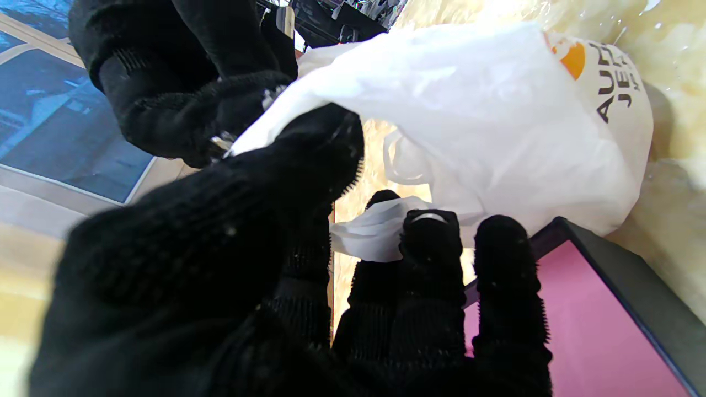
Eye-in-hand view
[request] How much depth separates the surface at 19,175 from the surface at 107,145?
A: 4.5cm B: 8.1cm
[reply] B: 8.1cm
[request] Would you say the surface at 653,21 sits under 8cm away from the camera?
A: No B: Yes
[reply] A: No
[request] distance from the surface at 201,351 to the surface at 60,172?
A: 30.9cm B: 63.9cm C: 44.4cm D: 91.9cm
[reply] C: 44.4cm
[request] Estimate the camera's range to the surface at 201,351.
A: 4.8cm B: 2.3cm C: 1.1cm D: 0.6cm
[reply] A: 4.8cm
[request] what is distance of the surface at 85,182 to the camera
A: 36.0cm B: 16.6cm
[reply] A: 36.0cm
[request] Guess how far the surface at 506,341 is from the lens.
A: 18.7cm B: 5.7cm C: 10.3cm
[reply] C: 10.3cm
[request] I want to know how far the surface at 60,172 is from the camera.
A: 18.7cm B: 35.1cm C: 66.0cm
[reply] B: 35.1cm
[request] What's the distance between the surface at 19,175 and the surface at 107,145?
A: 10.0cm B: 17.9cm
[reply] A: 10.0cm
